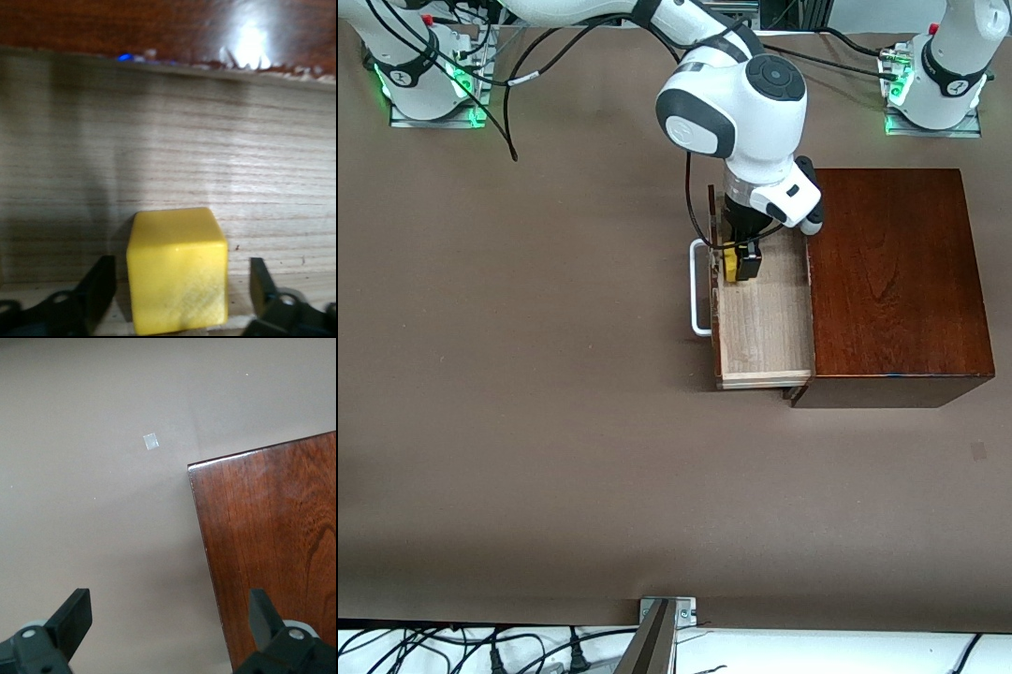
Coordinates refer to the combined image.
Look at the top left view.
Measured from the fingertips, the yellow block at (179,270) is 1.3 inches away.
